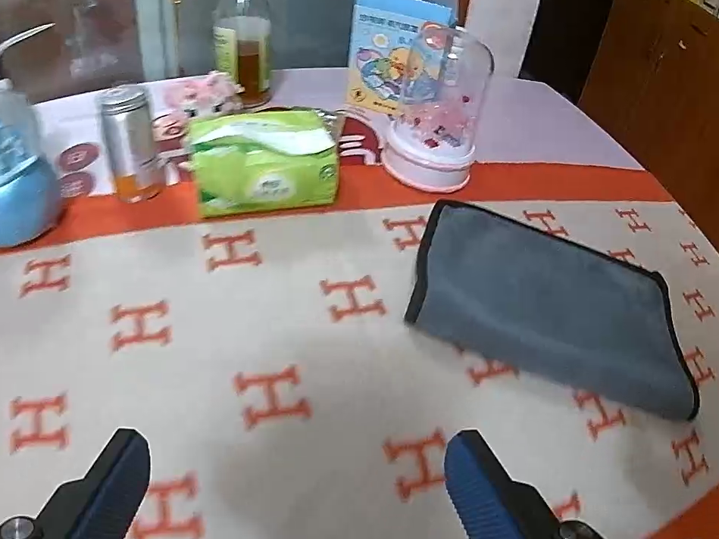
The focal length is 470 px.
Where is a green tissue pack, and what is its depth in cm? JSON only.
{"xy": [276, 159], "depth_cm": 40.7}
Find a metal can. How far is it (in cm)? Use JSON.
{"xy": [128, 135], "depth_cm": 40.2}
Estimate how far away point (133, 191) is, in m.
0.445
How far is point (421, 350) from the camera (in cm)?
36.1
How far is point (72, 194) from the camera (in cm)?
46.2
